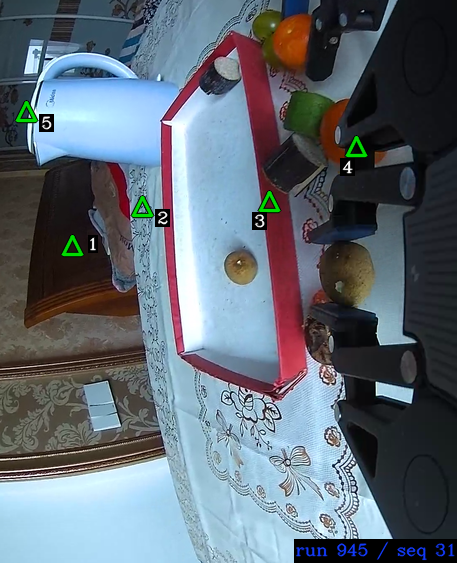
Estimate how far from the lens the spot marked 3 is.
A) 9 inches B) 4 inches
A

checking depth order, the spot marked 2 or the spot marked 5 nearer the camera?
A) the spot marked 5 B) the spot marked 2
B

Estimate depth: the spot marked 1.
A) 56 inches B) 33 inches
A

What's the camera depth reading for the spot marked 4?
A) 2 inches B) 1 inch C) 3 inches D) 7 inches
C

